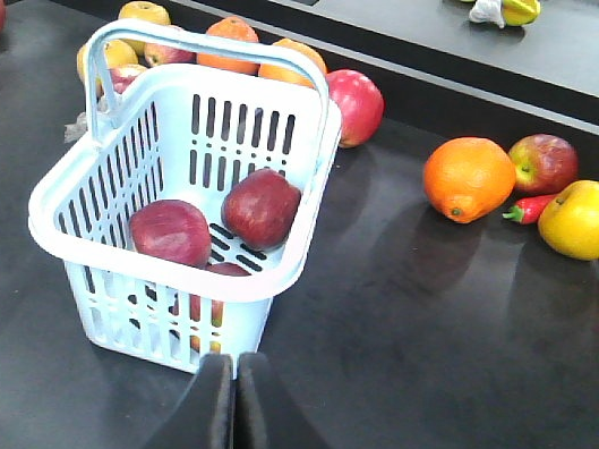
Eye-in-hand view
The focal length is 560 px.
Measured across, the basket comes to 0.198 m.
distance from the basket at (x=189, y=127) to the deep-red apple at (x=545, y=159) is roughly 0.412 m
